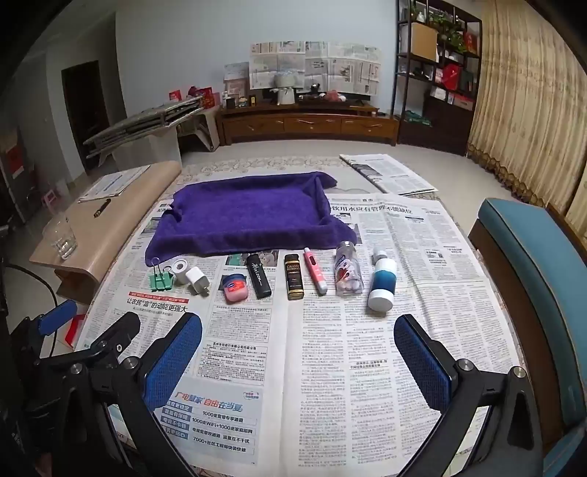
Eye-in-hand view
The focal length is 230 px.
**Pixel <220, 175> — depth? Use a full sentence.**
The depth of pixel <220, 175> is 61.8 cm.

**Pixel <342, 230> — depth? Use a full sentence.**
The depth of pixel <342, 230> is 39.0 cm.

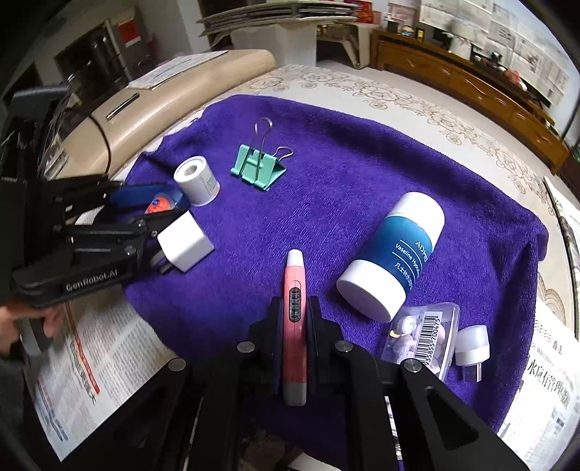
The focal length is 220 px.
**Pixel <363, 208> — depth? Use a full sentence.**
The depth of pixel <363, 208> is 15.6 cm.

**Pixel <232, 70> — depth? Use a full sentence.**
The depth of pixel <232, 70> is 28.8 cm.

